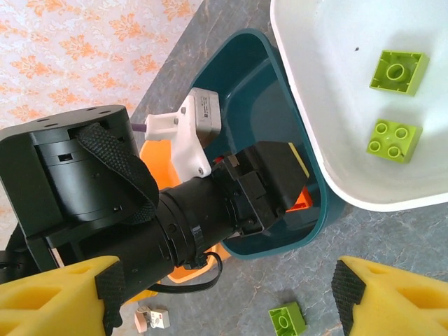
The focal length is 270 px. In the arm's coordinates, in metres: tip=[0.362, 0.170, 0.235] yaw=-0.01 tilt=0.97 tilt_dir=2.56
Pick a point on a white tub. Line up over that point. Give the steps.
White tub: pixel (336, 84)
Spot straight below the gripper: (426, 207)
Error right in the picture ≈ -0.073 m
Error up in the picture ≈ 0.120 m
Picture right, in the arm's axes = (cos(yaw), sin(yaw)) = (cos(-0.01), sin(-0.01)) = (1.000, -0.010)
Picture up, in the arm's axes = (-sin(yaw), cos(yaw)) = (0.010, 1.000)
Move = error right × picture right + error up × picture up = -0.073 × (1.000, -0.010) + 0.120 × (0.010, 1.000) = (-0.072, 0.121) m
Goal = tip + move = (0.362, 0.170) + (-0.072, 0.121) = (0.290, 0.291) m
Length of the move = √((-0.072)² + 0.121²) = 0.141 m
Lined up before moving (within 0.02 m)? 0.141 ≥ 0.02, so no
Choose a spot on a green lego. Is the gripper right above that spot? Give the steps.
Green lego: pixel (287, 321)
Spot straight below the gripper: (426, 207)
Error right in the picture ≈ -0.129 m
Error up in the picture ≈ -0.143 m
Picture right, in the arm's axes = (cos(yaw), sin(yaw)) = (cos(-0.01), sin(-0.01)) = (1.000, -0.010)
Picture up, in the arm's axes = (-sin(yaw), cos(yaw)) = (0.010, 1.000)
Move = error right × picture right + error up × picture up = -0.129 × (1.000, -0.010) + (-0.143) × (0.010, 1.000) = (-0.130, -0.142) m
Goal = tip + move = (0.362, 0.170) + (-0.130, -0.142) = (0.232, 0.028) m
Length of the move = √((-0.130)² + (-0.142)²) = 0.193 m
Lined up (within 0.02 m)? 0.193 ≥ 0.02, so no
